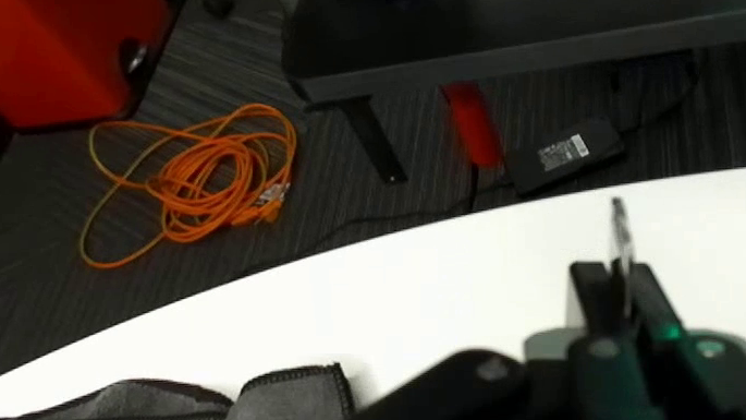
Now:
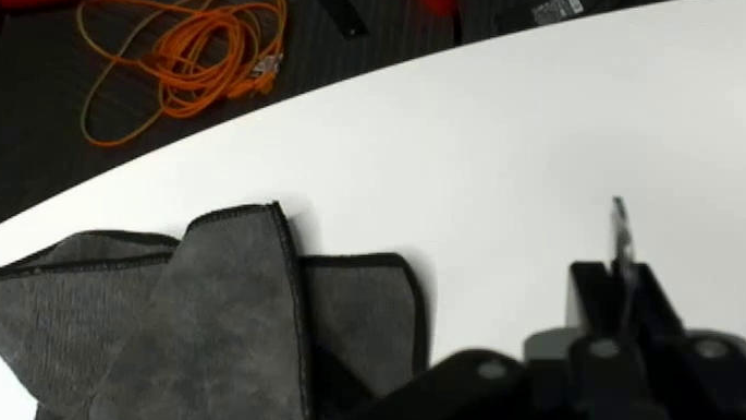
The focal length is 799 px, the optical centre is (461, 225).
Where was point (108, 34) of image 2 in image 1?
[116, 157]
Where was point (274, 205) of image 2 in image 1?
[336, 367]
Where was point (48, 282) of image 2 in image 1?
out of view
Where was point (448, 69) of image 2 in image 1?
[510, 230]
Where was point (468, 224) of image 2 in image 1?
hidden
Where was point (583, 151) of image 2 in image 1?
hidden
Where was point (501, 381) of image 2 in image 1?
on the gripper
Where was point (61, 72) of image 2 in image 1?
[64, 192]
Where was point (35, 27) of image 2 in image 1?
[42, 147]
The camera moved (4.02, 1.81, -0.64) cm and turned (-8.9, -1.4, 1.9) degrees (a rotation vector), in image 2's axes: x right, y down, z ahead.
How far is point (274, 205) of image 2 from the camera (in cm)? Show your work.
In image 1: (336, 367)
Lens distortion: small
Without the rotation = (336, 367) rotated by (8.9, 1.4, -1.9) degrees = (360, 245)
Disparity in x = 360 - 274 = 86 px
Pixels from centre = 360 - 461 = -101 px
Depth = (focal length * move right - pixels from centre * move ahead) / disparity = (799 * 4.02 - (-101) * (-0.64)) / 86 = (3211.98 - 64.64) / 86 = 3147.34 / 86 = 36.6 cm
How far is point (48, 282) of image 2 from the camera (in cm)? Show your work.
In image 1: out of view, so can't triangulate
Depth by eye ~ 39.2 cm
